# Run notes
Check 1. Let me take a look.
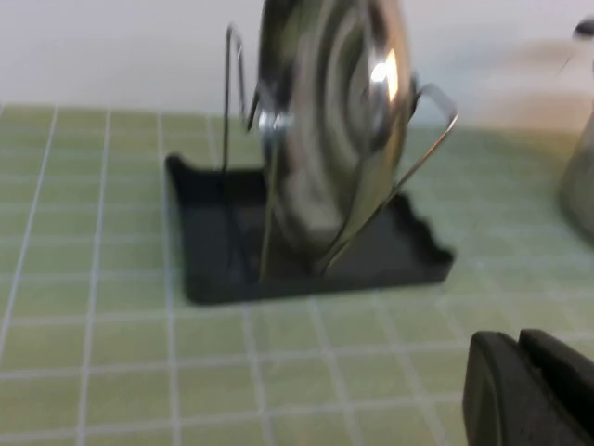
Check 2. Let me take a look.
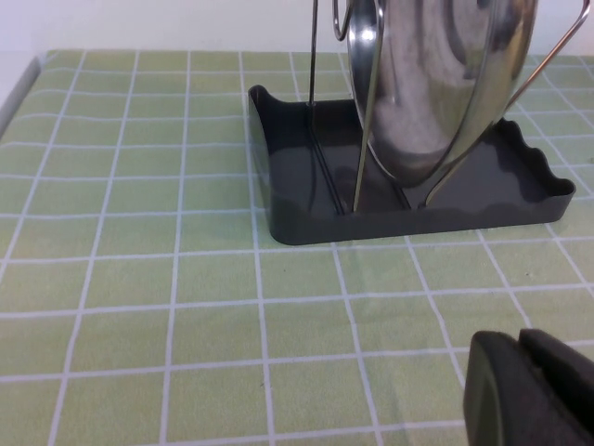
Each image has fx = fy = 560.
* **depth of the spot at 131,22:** 56.1 centimeters
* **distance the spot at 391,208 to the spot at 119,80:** 29.3 centimeters
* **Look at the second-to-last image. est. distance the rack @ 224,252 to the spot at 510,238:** 25.7 centimeters
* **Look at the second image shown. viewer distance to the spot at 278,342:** 30.4 centimeters
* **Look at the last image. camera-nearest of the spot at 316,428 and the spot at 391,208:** the spot at 316,428
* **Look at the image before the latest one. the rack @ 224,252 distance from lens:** 43.6 centimeters
